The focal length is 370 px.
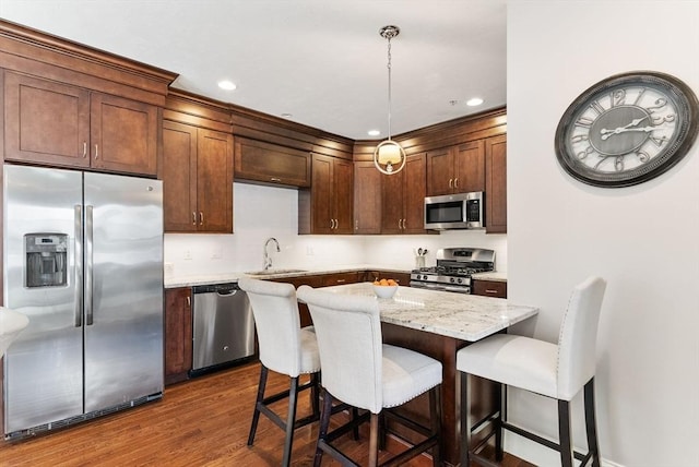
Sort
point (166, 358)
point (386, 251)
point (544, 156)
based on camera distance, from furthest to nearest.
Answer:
1. point (386, 251)
2. point (166, 358)
3. point (544, 156)

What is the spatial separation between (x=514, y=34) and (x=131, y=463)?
3.42 meters

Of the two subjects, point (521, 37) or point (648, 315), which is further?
point (521, 37)

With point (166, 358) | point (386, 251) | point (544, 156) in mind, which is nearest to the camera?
point (544, 156)

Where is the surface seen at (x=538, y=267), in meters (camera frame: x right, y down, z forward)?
(1.11, 0.20, 2.14)

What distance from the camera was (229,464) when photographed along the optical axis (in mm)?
2131

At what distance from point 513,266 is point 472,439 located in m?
1.02

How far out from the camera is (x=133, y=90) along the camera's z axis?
289 cm

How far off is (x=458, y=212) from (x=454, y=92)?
4.49 feet

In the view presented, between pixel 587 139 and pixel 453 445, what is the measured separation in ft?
5.80

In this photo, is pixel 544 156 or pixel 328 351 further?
pixel 544 156

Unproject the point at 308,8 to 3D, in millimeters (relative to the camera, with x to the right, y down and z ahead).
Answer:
(-240, -1322, 2143)

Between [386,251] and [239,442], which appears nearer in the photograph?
[239,442]

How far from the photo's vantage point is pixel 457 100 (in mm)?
3609

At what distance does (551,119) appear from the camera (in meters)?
2.09

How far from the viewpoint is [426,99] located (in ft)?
11.8

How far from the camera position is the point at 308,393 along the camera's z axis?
120 inches

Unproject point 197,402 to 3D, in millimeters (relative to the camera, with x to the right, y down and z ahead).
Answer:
(-1229, 1361, 2947)

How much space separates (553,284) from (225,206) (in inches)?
120

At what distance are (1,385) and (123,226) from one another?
1.23 m

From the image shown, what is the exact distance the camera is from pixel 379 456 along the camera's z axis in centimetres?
220

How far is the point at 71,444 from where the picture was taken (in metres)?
2.34

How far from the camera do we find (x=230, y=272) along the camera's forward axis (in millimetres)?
4211
